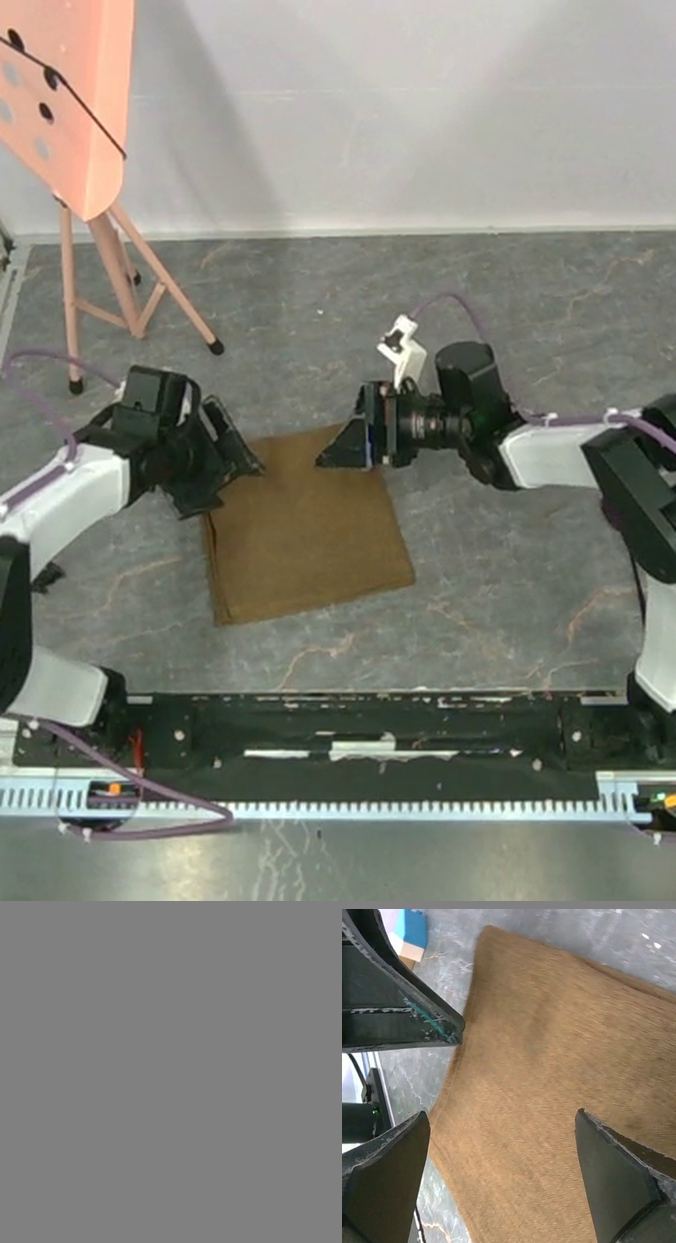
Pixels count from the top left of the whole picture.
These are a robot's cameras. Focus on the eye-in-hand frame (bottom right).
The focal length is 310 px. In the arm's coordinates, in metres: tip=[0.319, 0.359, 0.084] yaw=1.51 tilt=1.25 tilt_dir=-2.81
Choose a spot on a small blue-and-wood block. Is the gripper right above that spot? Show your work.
Small blue-and-wood block: at (411, 930)
Where the gripper would land: (588, 1123)
Gap right in the image ≈ -0.249 m
Gap up in the image ≈ 0.264 m
Image right, in the arm's axes = (cos(yaw), sin(yaw)) = (cos(1.51), sin(1.51)) = (0.061, 0.998)
Image up, in the arm's axes = (-sin(yaw), cos(yaw)) = (-0.998, 0.061)
Move = gap right · image right + gap up · image up = -0.249 · (0.061, 0.998) + 0.264 · (-0.998, 0.061) = (-0.279, -0.232) m
New position = tip + move = (0.319, 0.359) + (-0.279, -0.232) = (0.040, 0.127) m
Distance to move = √((-0.279)² + (-0.232)²) = 0.363 m
Lined up (within 0.02 m)? 0.363 ≥ 0.02, so no
